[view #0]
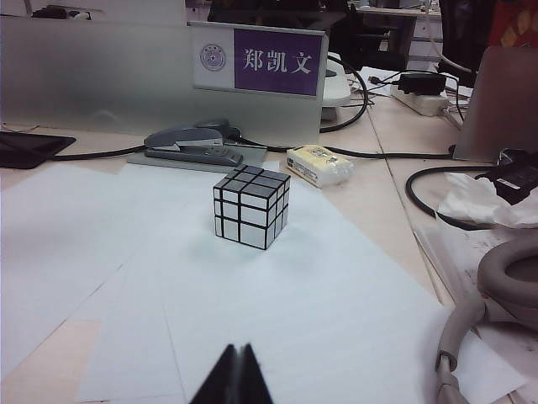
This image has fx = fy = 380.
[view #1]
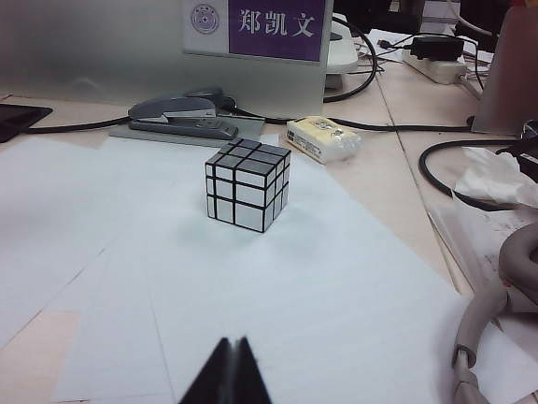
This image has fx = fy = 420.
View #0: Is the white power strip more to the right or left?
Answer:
Right
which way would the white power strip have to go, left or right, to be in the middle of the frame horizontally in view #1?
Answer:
Left
